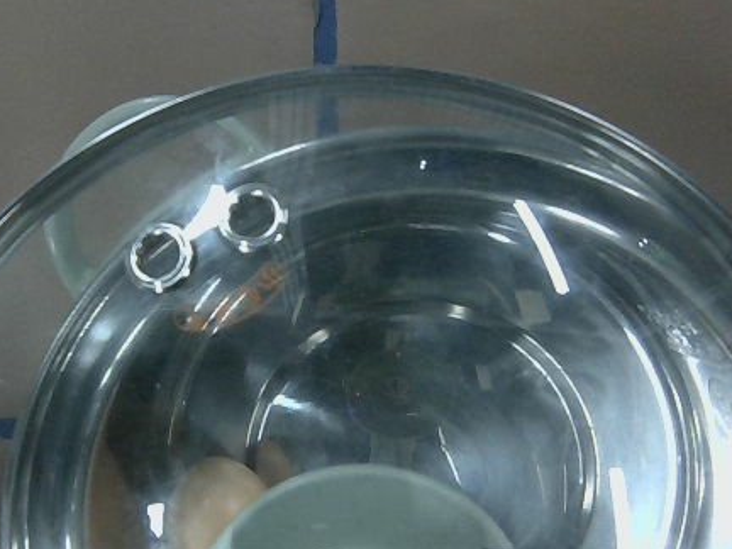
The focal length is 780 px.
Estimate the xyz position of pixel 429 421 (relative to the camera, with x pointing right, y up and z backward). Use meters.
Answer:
(0.019, -0.045, -0.240)

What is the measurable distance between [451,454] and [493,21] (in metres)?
0.183

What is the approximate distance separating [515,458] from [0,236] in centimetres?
16.0

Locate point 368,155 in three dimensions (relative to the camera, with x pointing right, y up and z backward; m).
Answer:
(0.001, 0.032, -0.211)

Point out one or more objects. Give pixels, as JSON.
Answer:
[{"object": "glass", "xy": [78, 229]}]

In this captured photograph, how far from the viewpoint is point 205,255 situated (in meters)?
0.217

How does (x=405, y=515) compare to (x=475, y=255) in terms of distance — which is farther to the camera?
(x=475, y=255)

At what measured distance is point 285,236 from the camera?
220mm

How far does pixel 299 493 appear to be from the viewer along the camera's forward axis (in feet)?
0.523

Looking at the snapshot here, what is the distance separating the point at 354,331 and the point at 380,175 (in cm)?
5.1

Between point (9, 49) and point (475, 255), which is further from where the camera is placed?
point (9, 49)

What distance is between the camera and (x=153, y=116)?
0.200 m

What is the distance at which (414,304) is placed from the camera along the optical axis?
0.235m

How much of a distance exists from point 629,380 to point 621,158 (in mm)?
64

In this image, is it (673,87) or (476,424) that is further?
(673,87)

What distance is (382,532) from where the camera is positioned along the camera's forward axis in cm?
15.2

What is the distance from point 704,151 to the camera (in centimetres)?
32.6

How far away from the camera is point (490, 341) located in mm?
236
